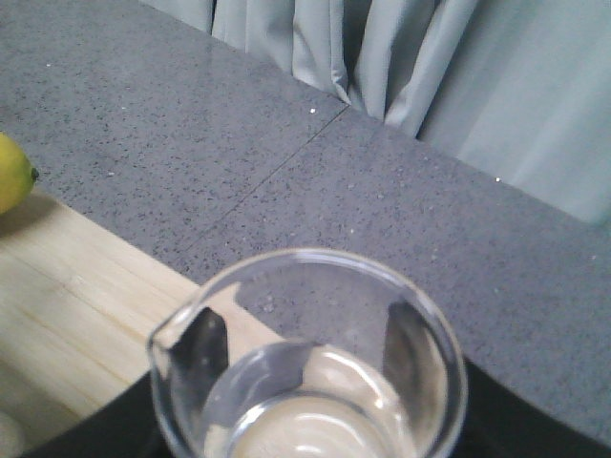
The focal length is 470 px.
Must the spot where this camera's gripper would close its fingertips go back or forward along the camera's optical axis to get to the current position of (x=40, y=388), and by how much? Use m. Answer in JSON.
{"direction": "forward", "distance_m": 0.114}

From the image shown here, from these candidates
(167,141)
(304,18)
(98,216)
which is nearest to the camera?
(98,216)

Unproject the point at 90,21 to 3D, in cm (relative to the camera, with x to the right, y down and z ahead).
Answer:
(-25.0, -22.6, 53.9)

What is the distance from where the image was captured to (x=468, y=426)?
7.0cm

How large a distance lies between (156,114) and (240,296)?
1.265 feet

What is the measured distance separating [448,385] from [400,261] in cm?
30.7

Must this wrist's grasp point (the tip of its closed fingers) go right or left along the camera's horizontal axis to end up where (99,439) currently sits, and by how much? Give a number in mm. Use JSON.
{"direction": "left", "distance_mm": 30}

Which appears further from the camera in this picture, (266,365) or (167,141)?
(167,141)

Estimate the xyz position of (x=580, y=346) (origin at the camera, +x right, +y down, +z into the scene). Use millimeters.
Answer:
(210, 99, 364)

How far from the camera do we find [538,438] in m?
0.065

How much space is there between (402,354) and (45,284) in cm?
24.2

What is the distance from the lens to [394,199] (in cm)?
44.1

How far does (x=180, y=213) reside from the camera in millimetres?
362

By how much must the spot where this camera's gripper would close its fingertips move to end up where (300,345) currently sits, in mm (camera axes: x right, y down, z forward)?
(-3, 0, 1)

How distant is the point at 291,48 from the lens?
1.840 feet

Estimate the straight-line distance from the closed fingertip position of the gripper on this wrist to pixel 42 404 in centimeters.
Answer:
17.8

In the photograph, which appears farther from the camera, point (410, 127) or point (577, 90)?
point (410, 127)

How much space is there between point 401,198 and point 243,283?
36.2 centimetres

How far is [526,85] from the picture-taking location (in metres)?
0.472

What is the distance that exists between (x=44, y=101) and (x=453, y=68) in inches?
15.69

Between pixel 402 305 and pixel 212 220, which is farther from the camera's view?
pixel 212 220

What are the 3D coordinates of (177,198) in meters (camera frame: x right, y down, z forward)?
(-0.105, -0.016, 0.372)

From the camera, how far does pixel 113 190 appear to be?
1.183ft

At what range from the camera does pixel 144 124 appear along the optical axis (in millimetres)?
429

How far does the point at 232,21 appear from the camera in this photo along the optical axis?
0.564m

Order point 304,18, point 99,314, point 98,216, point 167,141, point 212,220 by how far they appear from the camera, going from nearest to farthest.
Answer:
point 99,314, point 98,216, point 212,220, point 167,141, point 304,18

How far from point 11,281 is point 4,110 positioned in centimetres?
20.2
